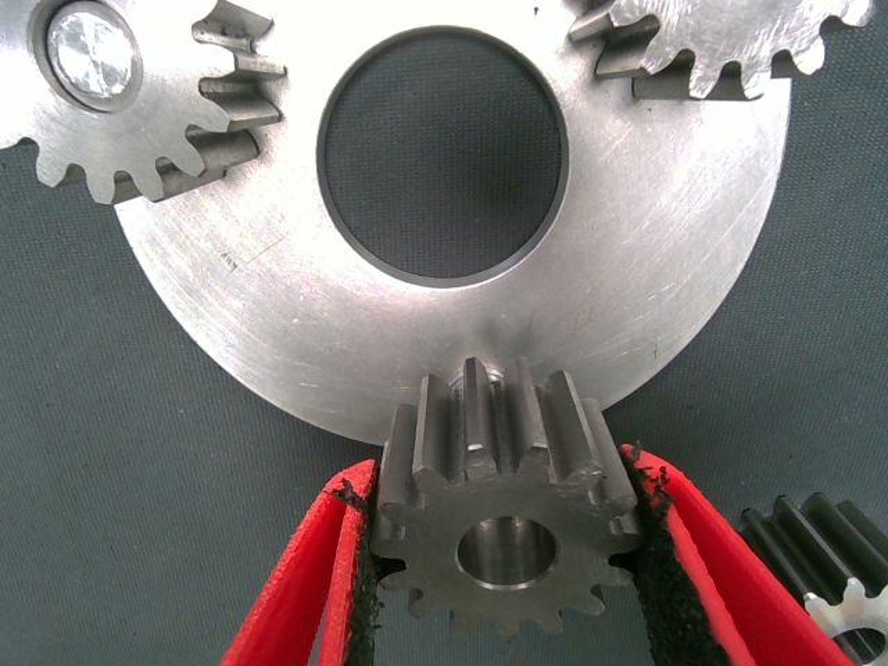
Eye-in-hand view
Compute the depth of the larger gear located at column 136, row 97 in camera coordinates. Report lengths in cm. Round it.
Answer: I'd say 8 centimeters.
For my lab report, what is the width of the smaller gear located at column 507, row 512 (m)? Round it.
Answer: 0.04 meters or so.
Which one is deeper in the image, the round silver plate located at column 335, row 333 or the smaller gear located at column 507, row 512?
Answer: The round silver plate, I'd say.
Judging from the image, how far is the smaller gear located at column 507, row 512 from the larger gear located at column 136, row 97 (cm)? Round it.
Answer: That's roughly 8 centimeters.
